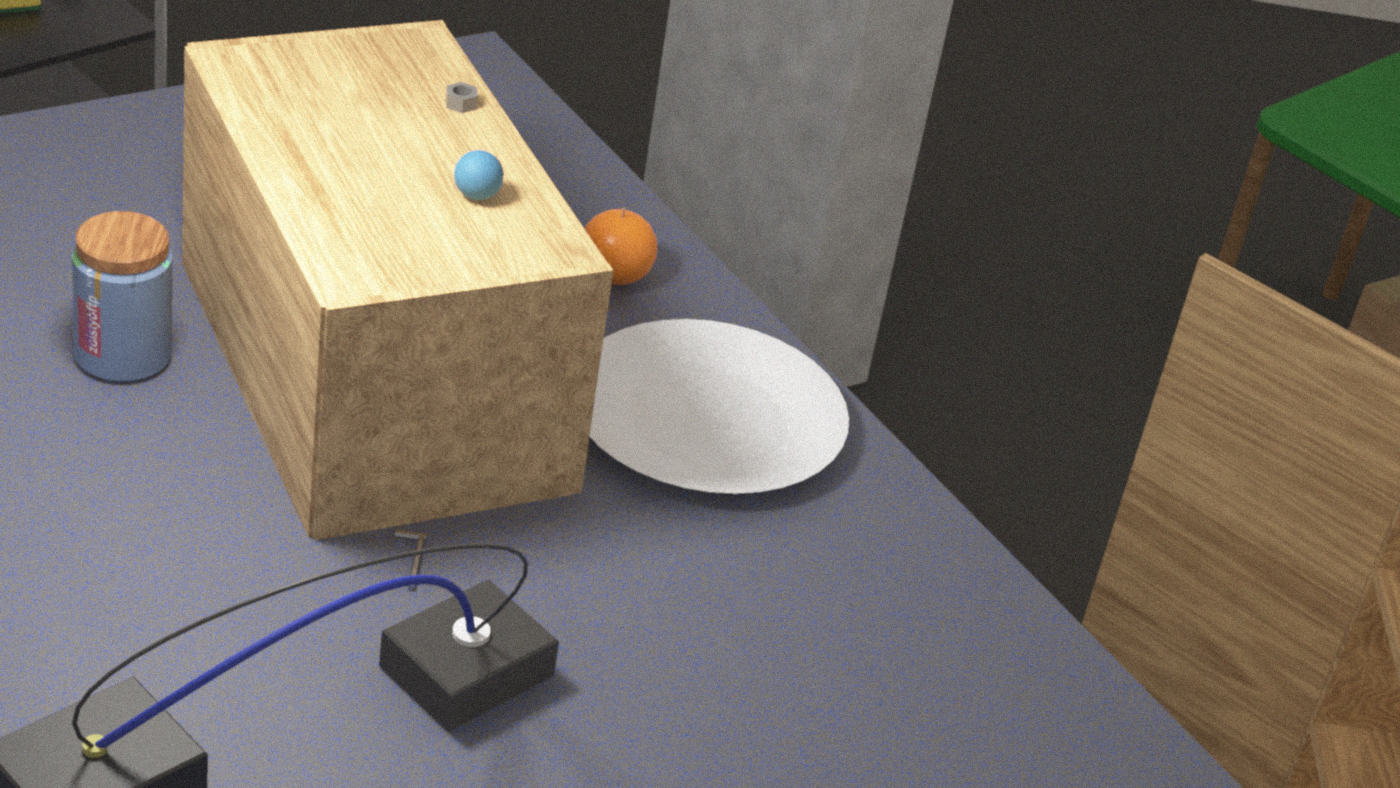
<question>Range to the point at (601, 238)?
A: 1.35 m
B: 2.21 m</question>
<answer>B</answer>
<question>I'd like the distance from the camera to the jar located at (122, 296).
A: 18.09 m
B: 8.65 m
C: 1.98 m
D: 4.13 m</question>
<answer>C</answer>
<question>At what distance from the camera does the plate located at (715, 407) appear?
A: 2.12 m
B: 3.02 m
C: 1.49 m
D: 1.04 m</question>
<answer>A</answer>
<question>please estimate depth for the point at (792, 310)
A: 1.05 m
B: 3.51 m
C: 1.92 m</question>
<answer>B</answer>
